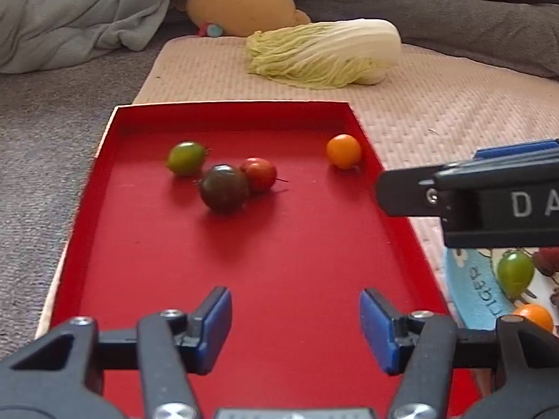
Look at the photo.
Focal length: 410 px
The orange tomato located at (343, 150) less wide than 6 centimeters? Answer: Yes.
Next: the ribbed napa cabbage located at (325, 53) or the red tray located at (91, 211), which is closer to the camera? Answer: The red tray is closest.
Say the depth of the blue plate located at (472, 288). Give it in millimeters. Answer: About 285 millimeters from the camera.
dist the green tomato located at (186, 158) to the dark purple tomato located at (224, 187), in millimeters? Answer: They're about 57 millimeters apart.
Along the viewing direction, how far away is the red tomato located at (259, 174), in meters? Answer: Around 0.332 meters.
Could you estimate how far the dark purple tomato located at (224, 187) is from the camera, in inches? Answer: Depth: 12.2 inches.
